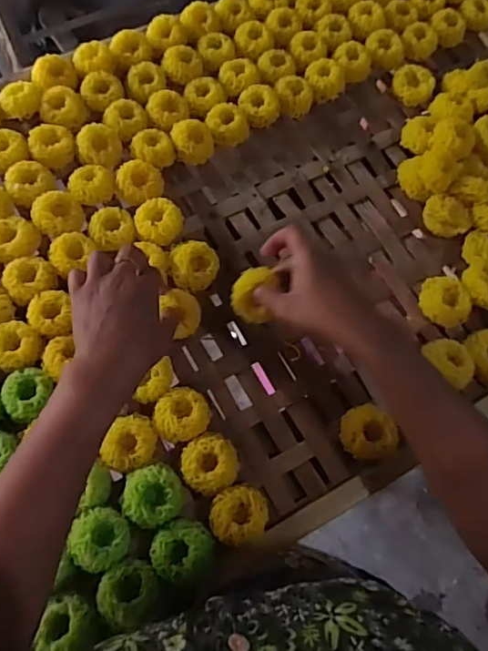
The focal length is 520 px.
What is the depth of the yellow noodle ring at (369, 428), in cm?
48.6
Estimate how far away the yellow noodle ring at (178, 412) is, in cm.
48.6
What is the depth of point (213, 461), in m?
0.458
